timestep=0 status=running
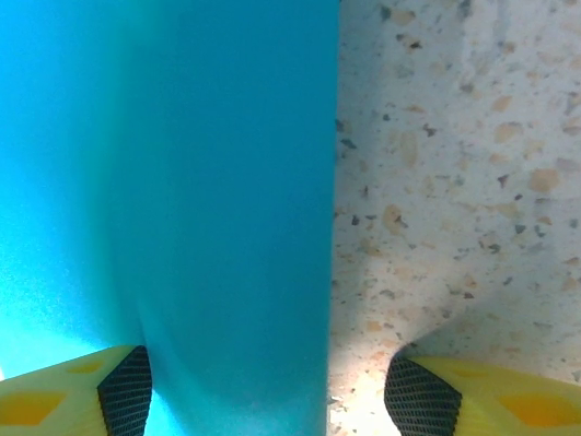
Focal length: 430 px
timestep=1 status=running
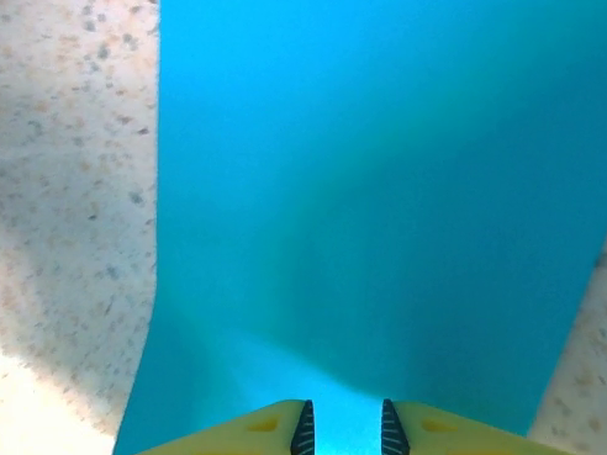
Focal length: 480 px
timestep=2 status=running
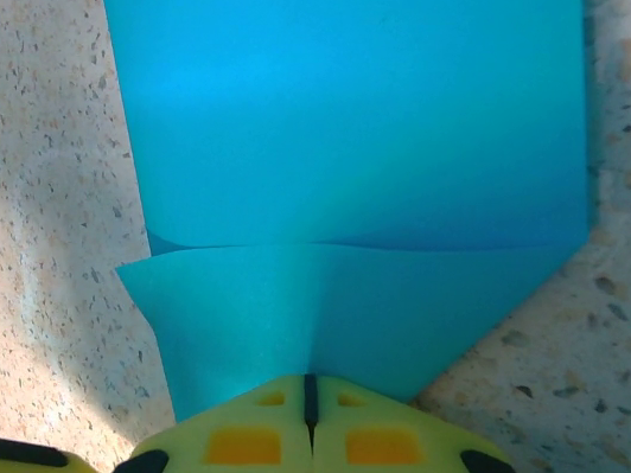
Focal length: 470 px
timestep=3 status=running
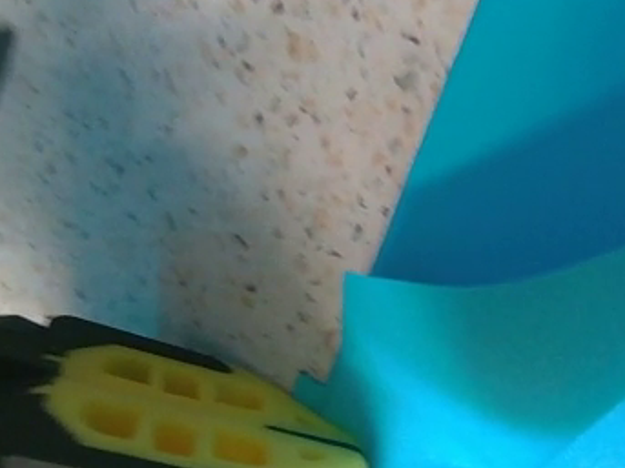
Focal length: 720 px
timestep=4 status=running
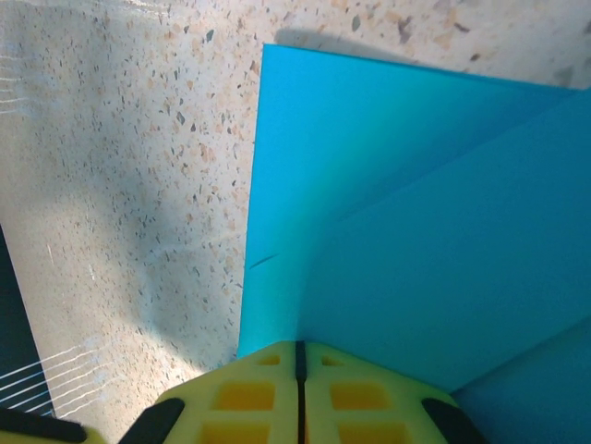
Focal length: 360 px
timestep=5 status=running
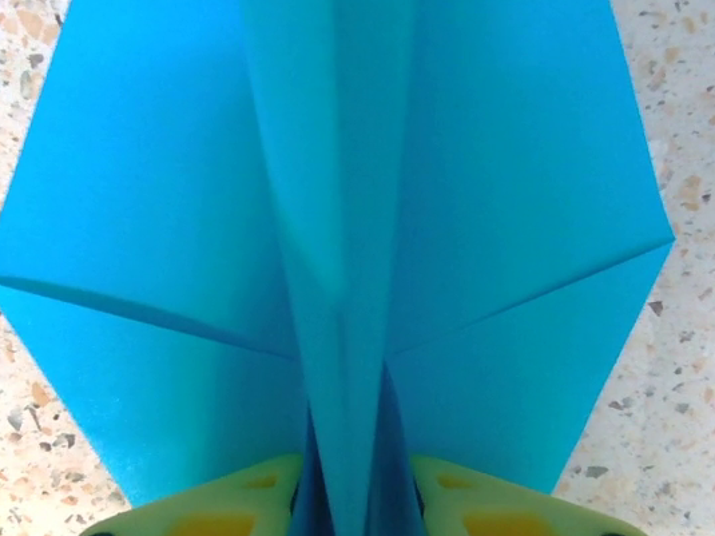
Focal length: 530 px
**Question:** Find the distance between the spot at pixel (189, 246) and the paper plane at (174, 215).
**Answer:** approx. 0.5 cm

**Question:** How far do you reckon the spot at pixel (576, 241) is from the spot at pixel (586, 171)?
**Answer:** approx. 1.1 cm

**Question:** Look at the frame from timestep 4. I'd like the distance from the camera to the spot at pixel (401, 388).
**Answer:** approx. 6.5 cm

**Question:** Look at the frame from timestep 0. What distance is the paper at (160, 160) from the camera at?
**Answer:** approx. 7.7 cm

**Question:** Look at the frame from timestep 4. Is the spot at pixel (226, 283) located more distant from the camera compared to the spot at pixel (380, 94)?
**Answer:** yes

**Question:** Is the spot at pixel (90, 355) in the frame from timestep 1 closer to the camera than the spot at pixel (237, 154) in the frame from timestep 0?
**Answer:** no

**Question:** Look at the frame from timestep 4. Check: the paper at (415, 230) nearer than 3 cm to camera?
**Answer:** no

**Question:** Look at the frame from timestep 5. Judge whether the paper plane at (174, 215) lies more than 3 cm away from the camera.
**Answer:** yes

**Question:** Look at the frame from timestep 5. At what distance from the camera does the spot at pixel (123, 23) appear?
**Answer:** approx. 8.0 cm

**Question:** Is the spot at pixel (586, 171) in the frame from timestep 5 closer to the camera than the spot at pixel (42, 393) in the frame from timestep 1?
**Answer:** yes

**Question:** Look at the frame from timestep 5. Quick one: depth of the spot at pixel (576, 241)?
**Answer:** approx. 8.5 cm

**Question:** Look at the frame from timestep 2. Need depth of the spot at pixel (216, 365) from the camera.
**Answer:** approx. 10.8 cm

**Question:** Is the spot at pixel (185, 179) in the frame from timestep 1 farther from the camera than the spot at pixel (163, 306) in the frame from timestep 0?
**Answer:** yes

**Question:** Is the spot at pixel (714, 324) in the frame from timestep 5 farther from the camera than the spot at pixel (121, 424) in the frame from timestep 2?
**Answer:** no

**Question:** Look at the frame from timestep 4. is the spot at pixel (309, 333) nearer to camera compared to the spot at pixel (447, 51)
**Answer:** no

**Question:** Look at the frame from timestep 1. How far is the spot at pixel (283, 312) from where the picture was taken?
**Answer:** approx. 10.9 cm

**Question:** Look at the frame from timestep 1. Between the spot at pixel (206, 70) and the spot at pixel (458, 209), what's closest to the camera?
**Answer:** the spot at pixel (458, 209)

